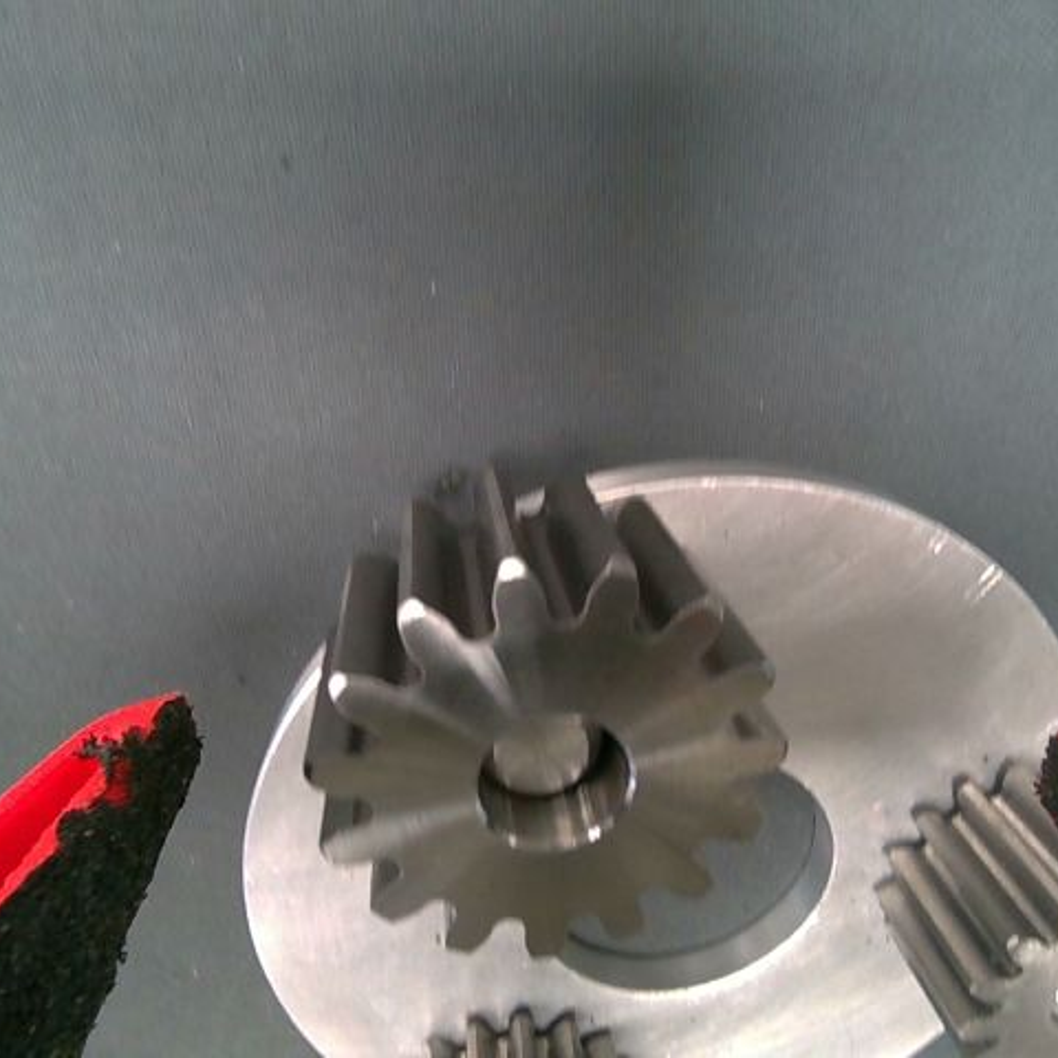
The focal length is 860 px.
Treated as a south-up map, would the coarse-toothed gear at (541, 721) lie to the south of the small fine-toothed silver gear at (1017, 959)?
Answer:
yes
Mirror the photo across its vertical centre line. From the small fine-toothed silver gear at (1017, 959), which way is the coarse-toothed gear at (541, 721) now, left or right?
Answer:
right
